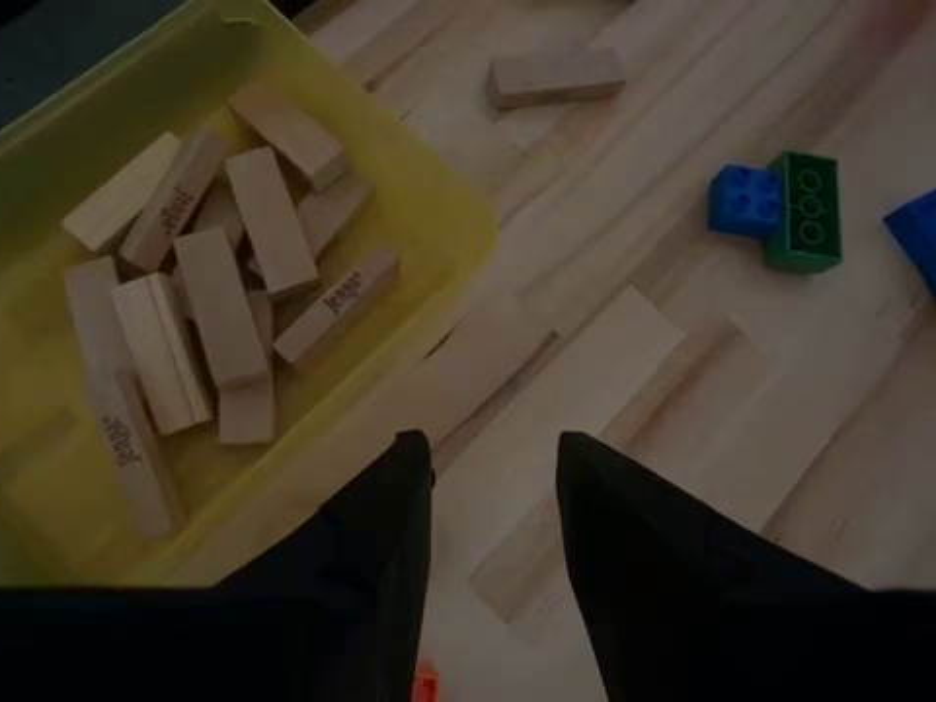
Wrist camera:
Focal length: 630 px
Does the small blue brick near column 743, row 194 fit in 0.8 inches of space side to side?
No
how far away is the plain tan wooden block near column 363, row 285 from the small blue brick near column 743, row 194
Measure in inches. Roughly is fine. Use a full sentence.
The segment joining the small blue brick near column 743, row 194 and the plain tan wooden block near column 363, row 285 has a length of 8 inches.
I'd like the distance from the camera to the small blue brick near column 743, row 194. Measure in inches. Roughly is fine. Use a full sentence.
The z-distance from the camera to the small blue brick near column 743, row 194 is 14 inches.
